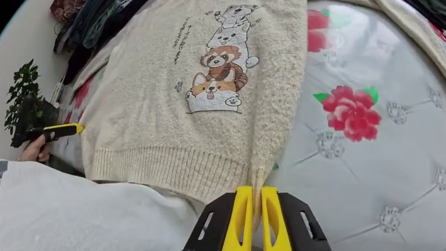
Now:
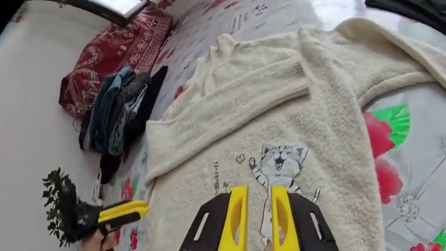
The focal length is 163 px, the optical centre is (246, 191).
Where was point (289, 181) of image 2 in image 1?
[241, 20]
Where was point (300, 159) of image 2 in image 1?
[254, 11]
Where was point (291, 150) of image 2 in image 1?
[249, 7]
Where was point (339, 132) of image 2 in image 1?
[287, 1]
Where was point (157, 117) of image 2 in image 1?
[143, 12]
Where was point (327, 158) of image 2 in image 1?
[273, 11]
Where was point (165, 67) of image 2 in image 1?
out of view
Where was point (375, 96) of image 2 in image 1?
out of view
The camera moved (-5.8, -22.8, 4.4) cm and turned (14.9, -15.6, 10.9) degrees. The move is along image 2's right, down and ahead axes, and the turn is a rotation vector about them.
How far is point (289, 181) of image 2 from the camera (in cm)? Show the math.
Match in image 1: (241, 20)
Lens distortion: too large to triangulate
Depth by eye ≈ 22.3 cm
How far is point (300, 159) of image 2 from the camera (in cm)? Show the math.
Match in image 1: (254, 11)
Lens distortion: too large to triangulate
Depth by eye ≈ 21.7 cm
